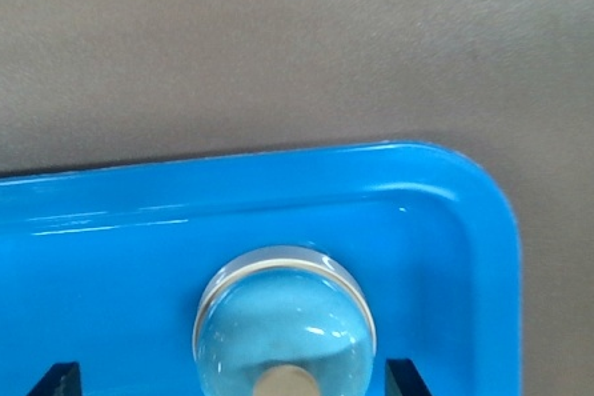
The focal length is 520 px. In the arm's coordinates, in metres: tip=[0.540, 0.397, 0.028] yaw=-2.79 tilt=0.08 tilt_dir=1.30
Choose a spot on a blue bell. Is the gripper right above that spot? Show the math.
Blue bell: pixel (285, 343)
Spot straight below the gripper: (232, 369)
Error right in the picture ≈ 0.017 m
Error up in the picture ≈ 0.013 m
Picture right, in the arm's axes = (cos(yaw), sin(yaw)) = (cos(-2.79), sin(-2.79)) = (-0.939, -0.344)
Picture up, in the arm's axes = (-sin(yaw), cos(yaw)) = (0.344, -0.939)
Move = error right × picture right + error up × picture up = 0.017 × (-0.939, -0.344) + 0.013 × (0.344, -0.939) = (-0.011, -0.018) m
New position = tip + move = (0.540, 0.397) + (-0.011, -0.018) = (0.529, 0.379) m
Distance to move = √((-0.011)² + (-0.018)²) = 0.021 m
Lined up (within 0.02 m)? 0.021 ≥ 0.02, so no
